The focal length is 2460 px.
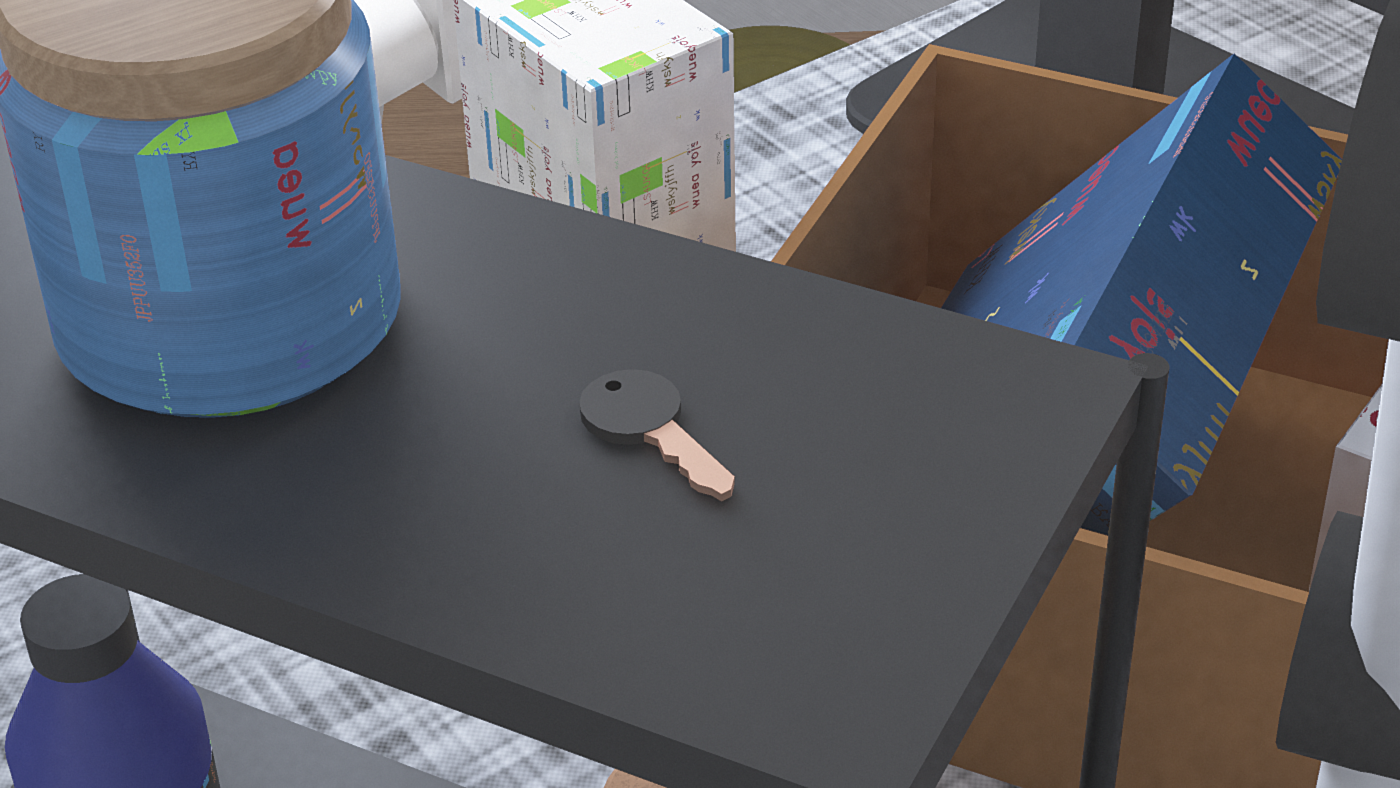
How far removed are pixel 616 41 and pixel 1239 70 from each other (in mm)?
229

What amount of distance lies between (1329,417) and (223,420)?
551 millimetres

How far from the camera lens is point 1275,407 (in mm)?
1001

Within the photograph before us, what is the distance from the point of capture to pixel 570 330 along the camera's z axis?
61.0 centimetres

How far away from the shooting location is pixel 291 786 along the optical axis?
836 mm

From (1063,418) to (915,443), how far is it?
36 millimetres

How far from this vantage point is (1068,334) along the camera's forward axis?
0.79 m

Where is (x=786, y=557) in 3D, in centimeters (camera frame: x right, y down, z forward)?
(1.9, 3.6, 54.5)

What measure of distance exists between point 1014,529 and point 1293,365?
0.49 meters

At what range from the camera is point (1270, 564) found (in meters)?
0.93

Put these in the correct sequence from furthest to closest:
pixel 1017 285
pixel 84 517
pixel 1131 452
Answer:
1. pixel 1017 285
2. pixel 1131 452
3. pixel 84 517

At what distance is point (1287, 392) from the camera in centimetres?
100.8

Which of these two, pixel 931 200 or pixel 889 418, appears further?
pixel 931 200

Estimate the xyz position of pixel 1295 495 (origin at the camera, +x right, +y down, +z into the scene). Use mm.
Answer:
(232, 40, 960)

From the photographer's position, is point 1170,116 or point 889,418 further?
point 1170,116

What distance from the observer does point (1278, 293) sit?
2.795 feet

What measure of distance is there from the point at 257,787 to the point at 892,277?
13.59 inches

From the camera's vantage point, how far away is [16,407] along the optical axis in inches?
23.28

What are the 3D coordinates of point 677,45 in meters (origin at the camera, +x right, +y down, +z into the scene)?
(-0.008, -0.127, 0.897)

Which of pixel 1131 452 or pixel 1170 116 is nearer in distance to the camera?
pixel 1131 452

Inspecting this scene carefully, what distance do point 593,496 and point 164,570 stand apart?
0.10 m

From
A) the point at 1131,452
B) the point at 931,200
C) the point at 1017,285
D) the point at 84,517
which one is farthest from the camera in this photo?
the point at 931,200

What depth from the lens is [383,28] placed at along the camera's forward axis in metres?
1.05
